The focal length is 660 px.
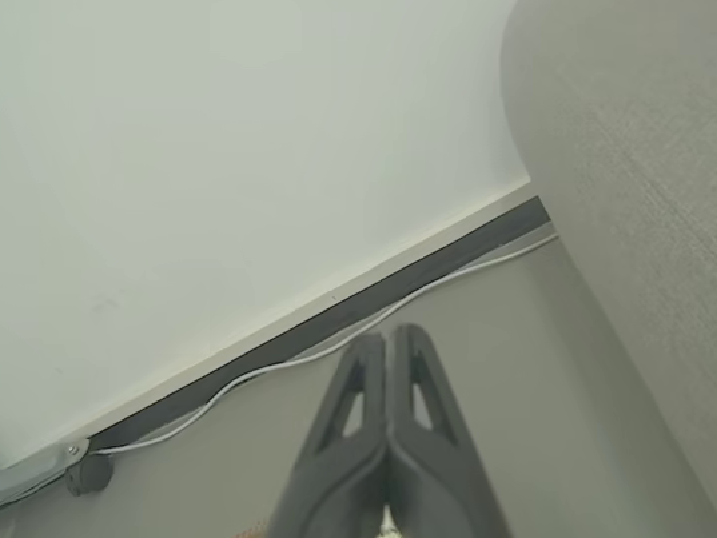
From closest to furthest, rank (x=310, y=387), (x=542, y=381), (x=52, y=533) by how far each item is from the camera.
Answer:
1. (x=542, y=381)
2. (x=310, y=387)
3. (x=52, y=533)

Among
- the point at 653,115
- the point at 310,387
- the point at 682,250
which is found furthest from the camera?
the point at 310,387

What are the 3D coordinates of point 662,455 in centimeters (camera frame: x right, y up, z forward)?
(26.0, -16.0, 55.1)

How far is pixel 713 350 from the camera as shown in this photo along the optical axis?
0.251 metres

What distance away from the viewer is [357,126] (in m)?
0.758

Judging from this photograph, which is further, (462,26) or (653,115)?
(462,26)

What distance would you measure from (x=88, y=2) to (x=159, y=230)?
27.0 cm

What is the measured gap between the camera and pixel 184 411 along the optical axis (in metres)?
0.998

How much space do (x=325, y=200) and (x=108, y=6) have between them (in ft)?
1.016

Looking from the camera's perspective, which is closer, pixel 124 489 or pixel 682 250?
pixel 682 250

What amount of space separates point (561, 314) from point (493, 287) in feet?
0.374

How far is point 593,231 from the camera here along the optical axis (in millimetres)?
361

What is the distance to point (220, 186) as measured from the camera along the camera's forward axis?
787 mm

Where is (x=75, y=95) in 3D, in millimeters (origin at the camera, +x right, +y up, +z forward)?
(-299, 183, 705)

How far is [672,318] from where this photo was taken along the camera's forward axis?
0.280 meters

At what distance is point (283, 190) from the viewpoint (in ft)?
2.624

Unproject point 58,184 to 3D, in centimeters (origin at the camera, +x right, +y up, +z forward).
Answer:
(-34.6, 9.6, 76.7)

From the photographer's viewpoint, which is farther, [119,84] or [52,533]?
[52,533]

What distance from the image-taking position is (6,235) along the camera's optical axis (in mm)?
800

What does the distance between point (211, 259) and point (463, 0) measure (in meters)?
0.432

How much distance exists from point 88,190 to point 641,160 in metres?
0.646

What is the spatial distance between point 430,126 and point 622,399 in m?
0.369

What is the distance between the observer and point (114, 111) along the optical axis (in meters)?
0.718
